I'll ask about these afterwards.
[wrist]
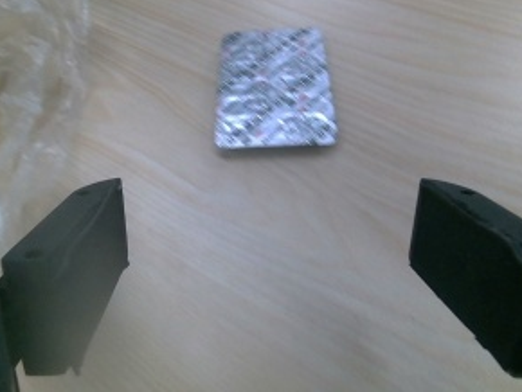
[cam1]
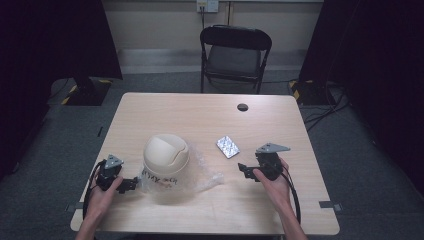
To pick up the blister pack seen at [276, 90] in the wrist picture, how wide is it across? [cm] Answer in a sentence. The breadth of the blister pack seen at [276, 90] in the wrist picture is about 6.0cm.
